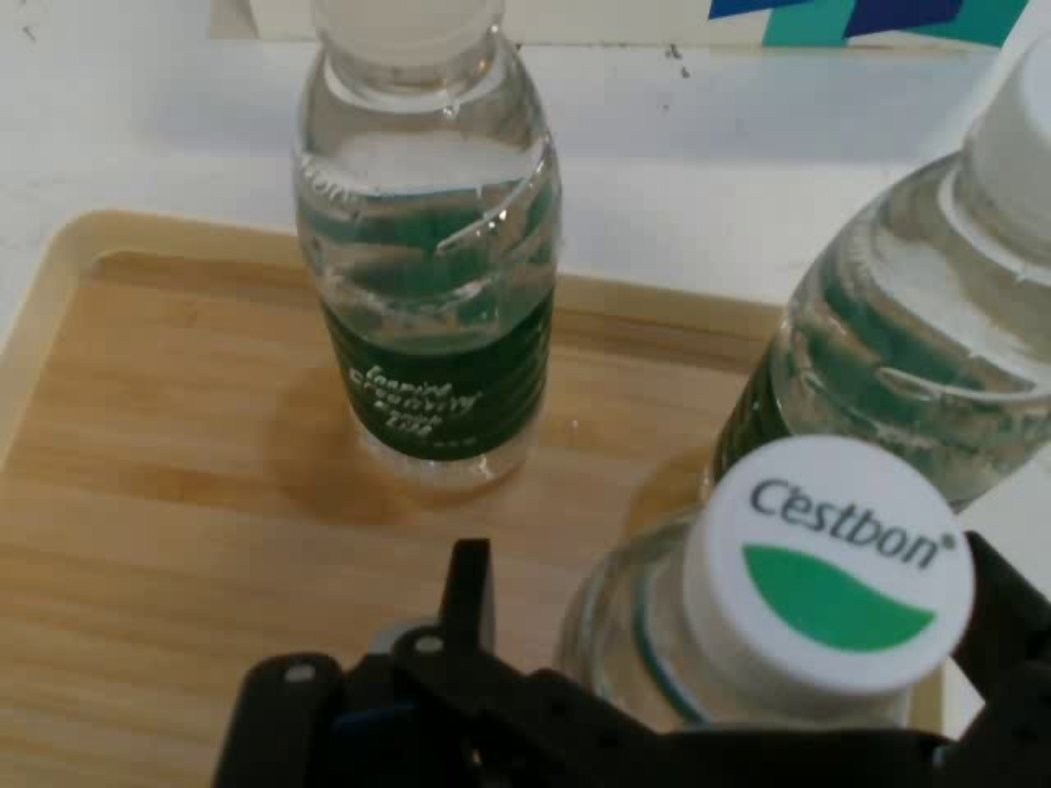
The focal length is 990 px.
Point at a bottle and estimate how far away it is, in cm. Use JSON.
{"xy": [429, 187], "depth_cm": 18.9}
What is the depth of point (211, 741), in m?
0.285
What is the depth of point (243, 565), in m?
0.307
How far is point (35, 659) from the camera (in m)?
0.295
